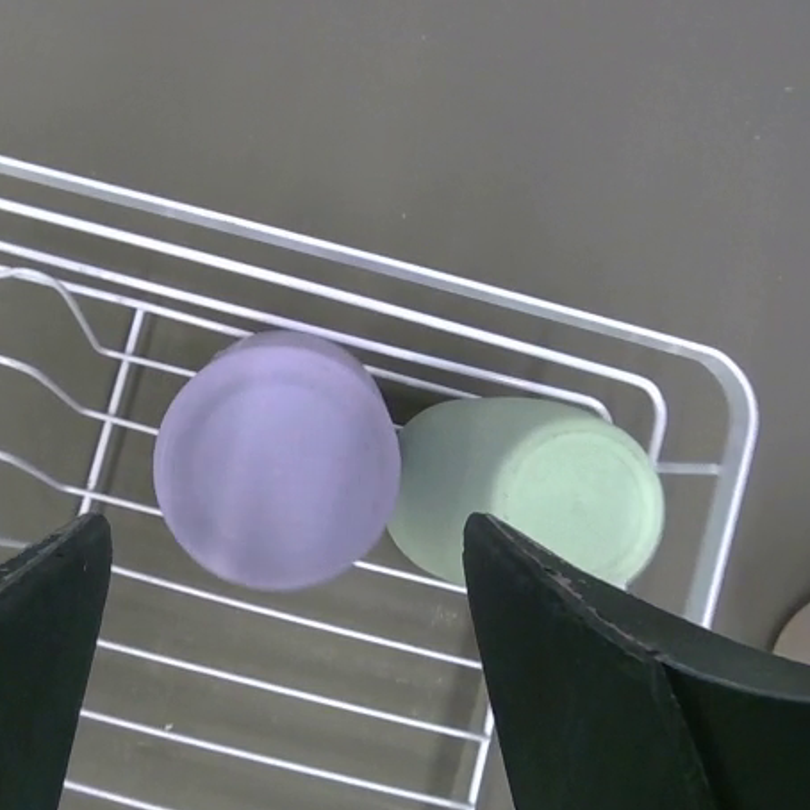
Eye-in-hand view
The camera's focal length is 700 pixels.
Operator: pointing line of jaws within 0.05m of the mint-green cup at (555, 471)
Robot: no
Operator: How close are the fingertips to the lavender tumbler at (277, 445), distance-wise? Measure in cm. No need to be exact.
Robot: 3cm
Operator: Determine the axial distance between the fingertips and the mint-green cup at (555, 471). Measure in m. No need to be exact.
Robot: 0.04m
